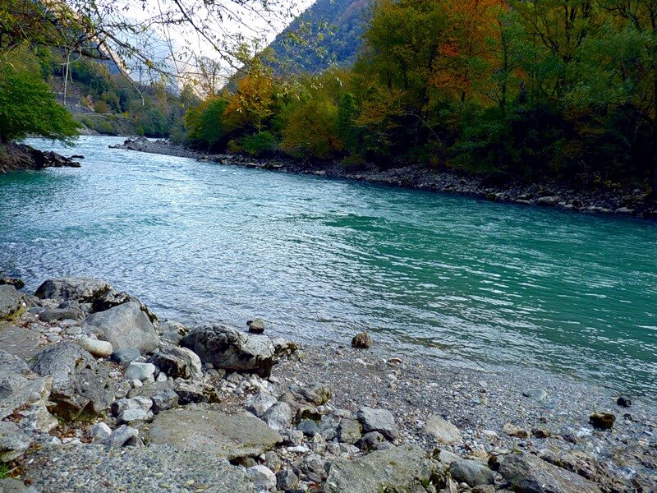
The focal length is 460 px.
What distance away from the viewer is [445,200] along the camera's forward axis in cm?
2684

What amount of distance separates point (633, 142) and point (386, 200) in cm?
1400

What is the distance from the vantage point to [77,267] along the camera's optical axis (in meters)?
10.4

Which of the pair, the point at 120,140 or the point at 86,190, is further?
the point at 120,140

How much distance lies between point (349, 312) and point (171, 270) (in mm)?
4539

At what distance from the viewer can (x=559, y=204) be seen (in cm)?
2536

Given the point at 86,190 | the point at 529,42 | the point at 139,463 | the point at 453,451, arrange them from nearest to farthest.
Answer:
the point at 139,463 < the point at 453,451 < the point at 86,190 < the point at 529,42

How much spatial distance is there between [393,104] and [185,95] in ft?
115

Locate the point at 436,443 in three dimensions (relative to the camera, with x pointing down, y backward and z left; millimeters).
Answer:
(1962, -4602, -1077)

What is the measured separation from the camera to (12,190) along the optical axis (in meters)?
20.1

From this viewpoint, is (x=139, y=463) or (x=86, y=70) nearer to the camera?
(x=139, y=463)

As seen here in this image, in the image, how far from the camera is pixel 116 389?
4293 mm

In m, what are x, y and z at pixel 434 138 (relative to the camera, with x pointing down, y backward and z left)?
(-8.92, -38.09, -8.71)

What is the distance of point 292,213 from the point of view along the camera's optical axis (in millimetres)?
19734

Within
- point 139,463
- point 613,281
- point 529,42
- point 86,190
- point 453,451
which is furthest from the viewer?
point 529,42

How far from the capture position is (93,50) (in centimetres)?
462

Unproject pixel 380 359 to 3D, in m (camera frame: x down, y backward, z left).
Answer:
(1.68, -6.85, -0.77)

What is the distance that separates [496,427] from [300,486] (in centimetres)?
272

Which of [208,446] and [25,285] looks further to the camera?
[25,285]

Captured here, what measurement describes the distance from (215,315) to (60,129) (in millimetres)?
27412

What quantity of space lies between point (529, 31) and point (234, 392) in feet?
110

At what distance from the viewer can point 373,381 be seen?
605 cm

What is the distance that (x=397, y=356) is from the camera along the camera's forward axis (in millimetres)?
7031
